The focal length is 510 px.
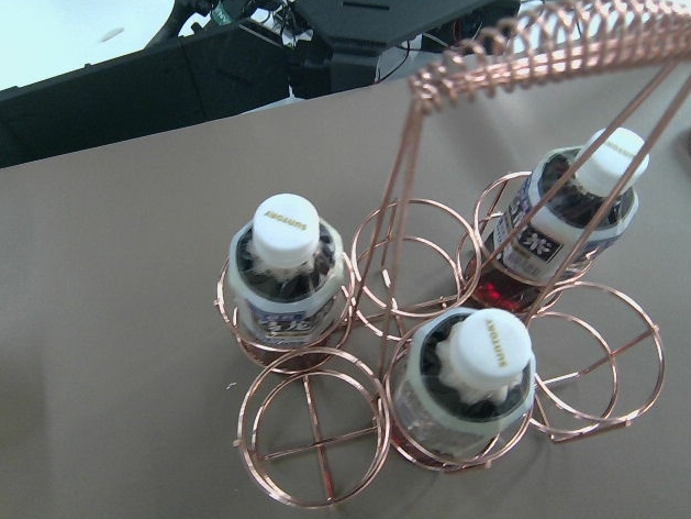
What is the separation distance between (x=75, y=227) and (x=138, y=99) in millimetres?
156

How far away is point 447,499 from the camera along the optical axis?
380mm

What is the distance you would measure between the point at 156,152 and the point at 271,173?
0.387ft

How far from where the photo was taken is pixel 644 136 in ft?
1.748

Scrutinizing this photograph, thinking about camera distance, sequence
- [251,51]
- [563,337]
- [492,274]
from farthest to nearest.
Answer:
[251,51] > [563,337] > [492,274]

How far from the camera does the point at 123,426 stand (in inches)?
15.63

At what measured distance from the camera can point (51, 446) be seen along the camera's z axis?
389 millimetres

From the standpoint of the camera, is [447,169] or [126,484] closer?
[126,484]

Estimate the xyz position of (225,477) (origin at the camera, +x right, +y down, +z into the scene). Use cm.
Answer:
(-9.0, 16.4, 38.3)

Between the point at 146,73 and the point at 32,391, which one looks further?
the point at 146,73

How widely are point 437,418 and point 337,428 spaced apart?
17.2 centimetres

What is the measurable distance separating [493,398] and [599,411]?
233 millimetres

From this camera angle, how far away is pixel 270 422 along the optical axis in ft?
1.313

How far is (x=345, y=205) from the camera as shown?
0.489 m

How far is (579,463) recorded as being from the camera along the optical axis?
0.393 meters

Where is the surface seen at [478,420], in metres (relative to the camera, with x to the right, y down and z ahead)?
(0.062, 0.075, 0.238)

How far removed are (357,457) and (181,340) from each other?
0.173 m

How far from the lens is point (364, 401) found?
0.409 m

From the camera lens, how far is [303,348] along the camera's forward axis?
315 mm

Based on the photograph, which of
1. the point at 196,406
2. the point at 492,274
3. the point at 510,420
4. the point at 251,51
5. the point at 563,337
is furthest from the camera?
the point at 251,51

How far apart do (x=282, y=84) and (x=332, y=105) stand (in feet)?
0.333

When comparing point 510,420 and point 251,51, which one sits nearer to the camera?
point 510,420

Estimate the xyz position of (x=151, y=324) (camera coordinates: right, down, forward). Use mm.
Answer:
(-165, 56, 433)
